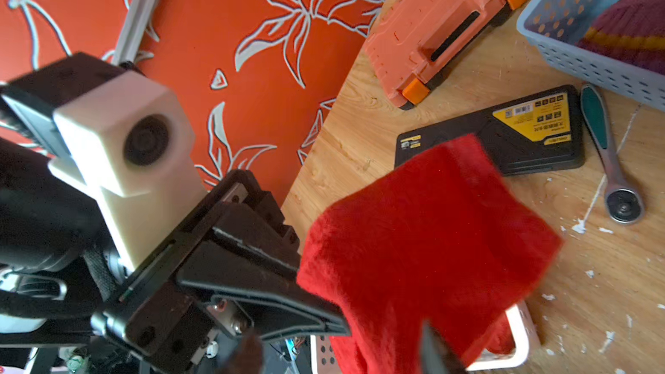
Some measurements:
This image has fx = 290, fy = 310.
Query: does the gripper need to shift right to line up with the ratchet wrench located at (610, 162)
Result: yes
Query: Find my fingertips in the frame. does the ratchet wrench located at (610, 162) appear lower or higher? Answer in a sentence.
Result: The ratchet wrench located at (610, 162) is higher in the frame.
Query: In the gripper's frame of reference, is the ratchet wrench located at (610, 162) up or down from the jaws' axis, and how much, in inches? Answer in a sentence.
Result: The up/down move of the end effector in its own frame that lines it up with the ratchet wrench located at (610, 162) is 1.1 inches down.
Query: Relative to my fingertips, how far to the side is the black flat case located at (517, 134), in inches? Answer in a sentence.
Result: The side offset from the fingertips to the black flat case located at (517, 134) works out to 8.4 inches to the right.
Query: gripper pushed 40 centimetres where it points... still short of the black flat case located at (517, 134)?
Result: no
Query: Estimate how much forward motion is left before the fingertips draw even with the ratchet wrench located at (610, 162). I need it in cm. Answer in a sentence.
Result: To be level with the ratchet wrench located at (610, 162), the gripper must still advance 21.1 centimetres.
